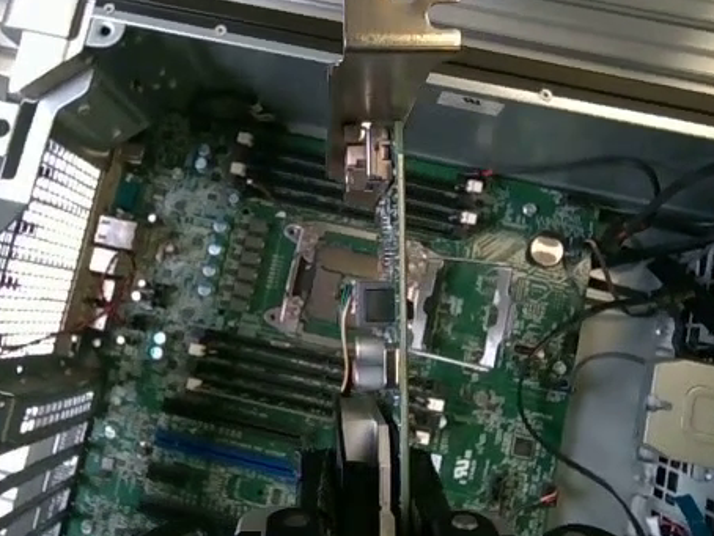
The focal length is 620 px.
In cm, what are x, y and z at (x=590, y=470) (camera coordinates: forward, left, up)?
(40.2, -14.5, -12.6)

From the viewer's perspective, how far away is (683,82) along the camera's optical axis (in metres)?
0.431

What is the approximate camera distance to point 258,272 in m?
0.395

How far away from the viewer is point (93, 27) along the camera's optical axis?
254mm

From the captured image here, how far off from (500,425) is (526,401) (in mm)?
21

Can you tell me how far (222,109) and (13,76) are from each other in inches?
5.32

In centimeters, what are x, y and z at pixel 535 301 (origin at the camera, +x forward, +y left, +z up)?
(39.8, -11.1, -2.0)

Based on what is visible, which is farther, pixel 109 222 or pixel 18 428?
pixel 109 222

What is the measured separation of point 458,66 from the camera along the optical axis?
254 millimetres

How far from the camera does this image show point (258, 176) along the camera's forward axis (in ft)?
1.302

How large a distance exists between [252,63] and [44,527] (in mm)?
286

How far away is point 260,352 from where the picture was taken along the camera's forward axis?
38.8 centimetres

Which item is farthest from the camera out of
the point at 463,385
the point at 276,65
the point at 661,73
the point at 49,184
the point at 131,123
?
the point at 661,73

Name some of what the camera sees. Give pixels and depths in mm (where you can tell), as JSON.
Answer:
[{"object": "gpu", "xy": [390, 279]}, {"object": "motherboard", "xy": [230, 247], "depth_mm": 396}]

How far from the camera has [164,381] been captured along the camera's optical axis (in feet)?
1.274

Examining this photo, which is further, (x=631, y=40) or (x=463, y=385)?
(x=631, y=40)

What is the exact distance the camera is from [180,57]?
30.1 centimetres

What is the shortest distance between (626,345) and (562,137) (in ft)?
0.559
